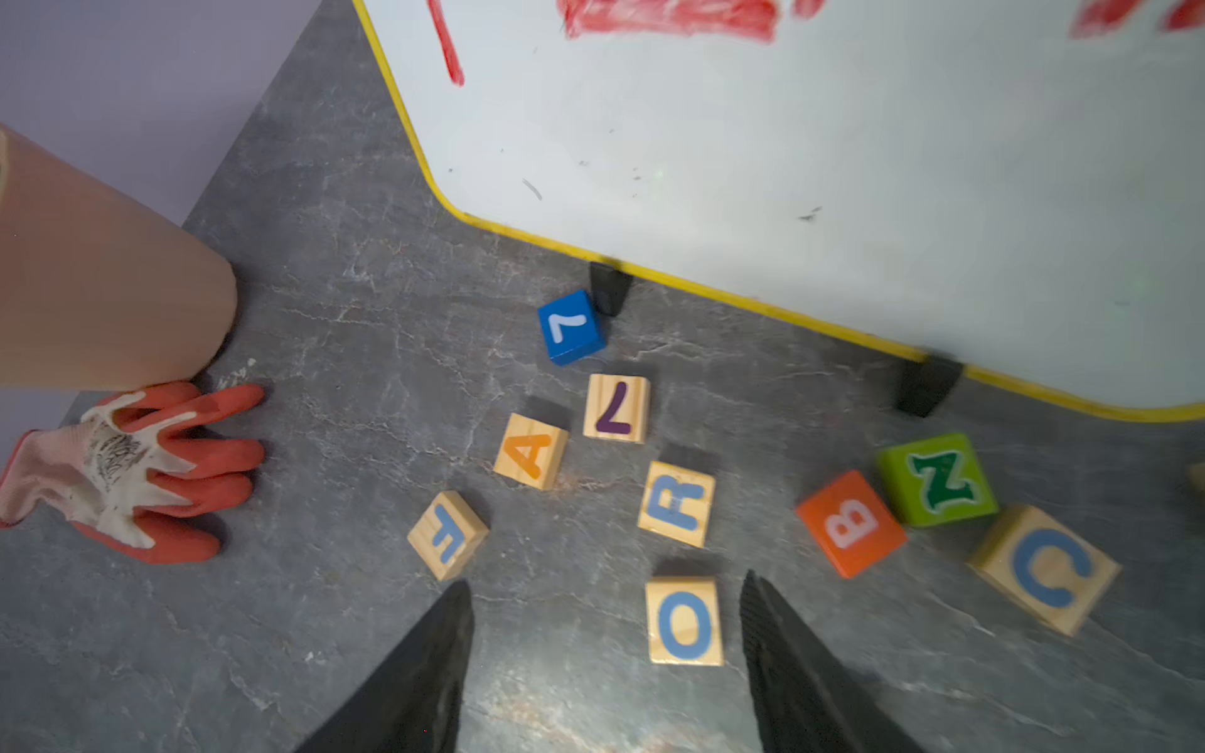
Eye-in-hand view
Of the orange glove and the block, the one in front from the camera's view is the block.
